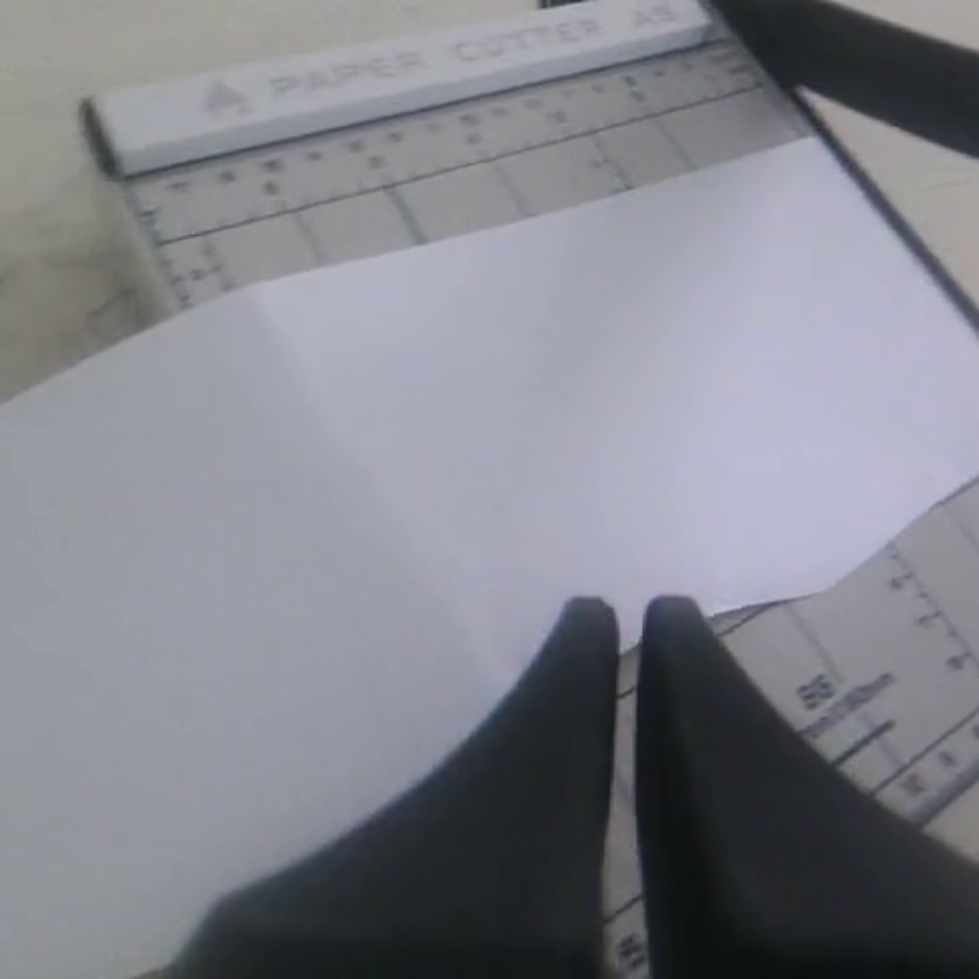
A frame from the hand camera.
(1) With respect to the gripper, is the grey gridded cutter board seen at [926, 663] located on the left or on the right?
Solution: right
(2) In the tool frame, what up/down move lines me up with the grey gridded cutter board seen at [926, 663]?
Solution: down 4.5 cm
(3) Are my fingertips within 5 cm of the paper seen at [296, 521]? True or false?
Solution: false
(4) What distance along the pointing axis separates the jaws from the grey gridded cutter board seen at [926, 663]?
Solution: 7.2 cm
